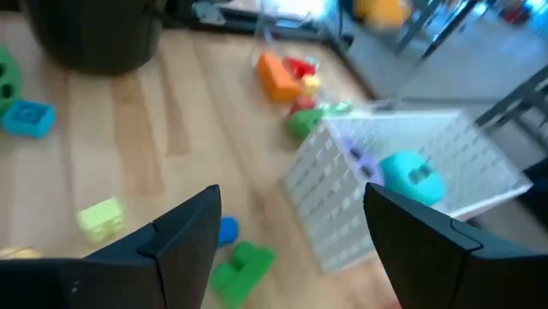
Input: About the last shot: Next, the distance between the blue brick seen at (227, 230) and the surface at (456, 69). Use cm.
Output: 406.2 centimetres
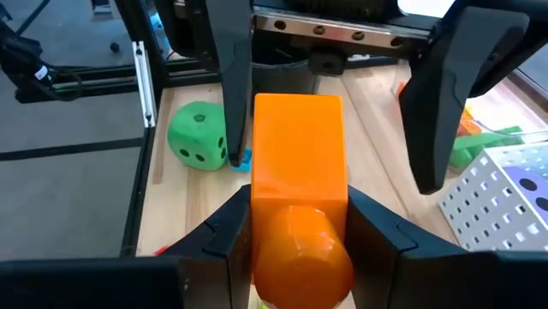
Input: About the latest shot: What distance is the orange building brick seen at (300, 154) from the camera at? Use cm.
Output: 9.0 centimetres
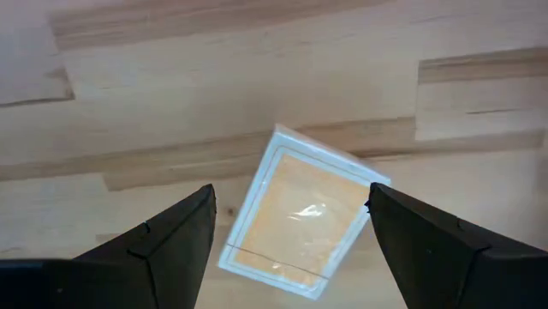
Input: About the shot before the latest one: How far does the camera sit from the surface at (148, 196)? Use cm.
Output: 41.7 centimetres
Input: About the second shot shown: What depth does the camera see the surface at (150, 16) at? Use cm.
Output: 47.9 centimetres
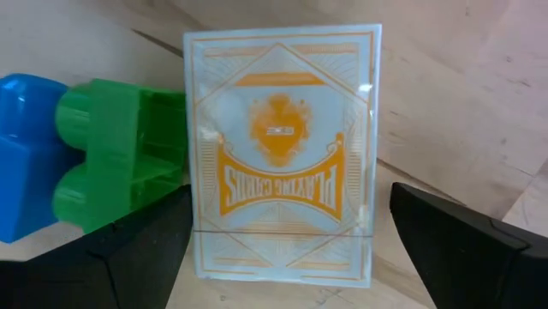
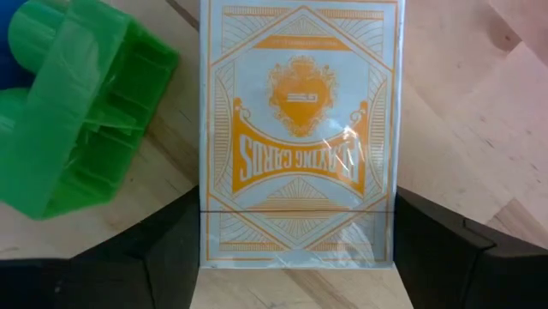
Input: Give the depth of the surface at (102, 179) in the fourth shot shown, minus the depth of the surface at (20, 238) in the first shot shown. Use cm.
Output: -15.1 centimetres
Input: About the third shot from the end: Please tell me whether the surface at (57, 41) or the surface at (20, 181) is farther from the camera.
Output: the surface at (20, 181)
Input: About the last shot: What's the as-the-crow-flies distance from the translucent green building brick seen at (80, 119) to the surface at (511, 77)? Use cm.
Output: 15.0 centimetres
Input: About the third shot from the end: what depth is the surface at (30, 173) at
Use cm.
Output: 16.9 centimetres
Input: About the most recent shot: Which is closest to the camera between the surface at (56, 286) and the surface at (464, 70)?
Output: the surface at (56, 286)
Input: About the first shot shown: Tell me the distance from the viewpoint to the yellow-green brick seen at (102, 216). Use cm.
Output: 24.8 centimetres
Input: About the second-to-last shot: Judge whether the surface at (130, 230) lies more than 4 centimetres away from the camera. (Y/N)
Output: Y
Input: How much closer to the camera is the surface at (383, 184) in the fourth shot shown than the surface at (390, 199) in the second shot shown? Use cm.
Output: 29.6 centimetres
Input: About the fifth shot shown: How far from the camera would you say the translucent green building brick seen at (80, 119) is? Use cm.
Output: 7.5 centimetres
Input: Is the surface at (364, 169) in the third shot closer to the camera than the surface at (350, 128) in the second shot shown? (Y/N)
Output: Y
